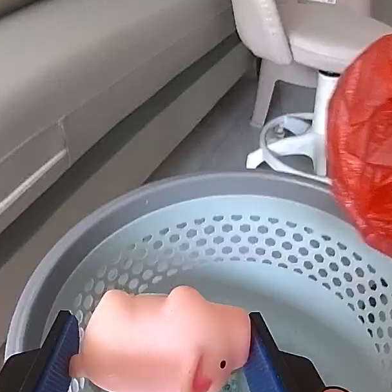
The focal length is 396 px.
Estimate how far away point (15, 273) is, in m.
0.533
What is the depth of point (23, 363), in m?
0.088
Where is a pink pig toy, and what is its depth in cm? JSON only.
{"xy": [163, 345], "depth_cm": 9.6}
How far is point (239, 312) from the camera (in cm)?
10.7
